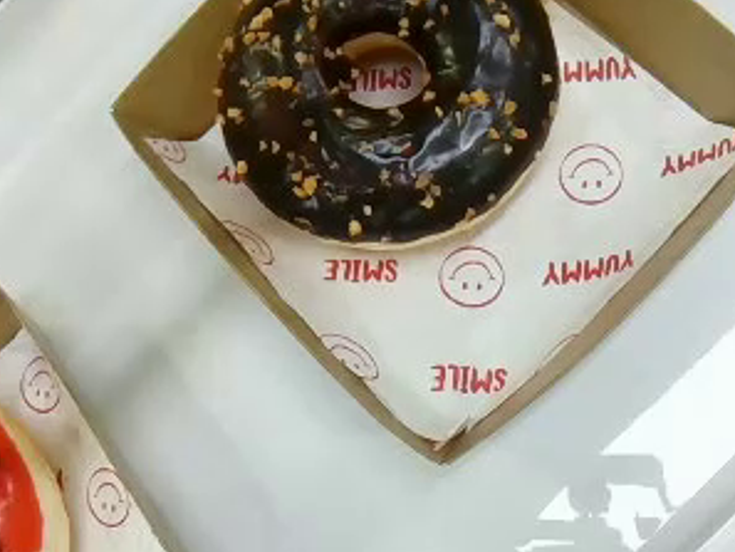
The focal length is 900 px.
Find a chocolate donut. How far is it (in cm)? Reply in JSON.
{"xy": [352, 172], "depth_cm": 22.5}
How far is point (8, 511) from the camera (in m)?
0.24
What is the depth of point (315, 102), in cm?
22.6
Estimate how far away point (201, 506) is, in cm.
25.2
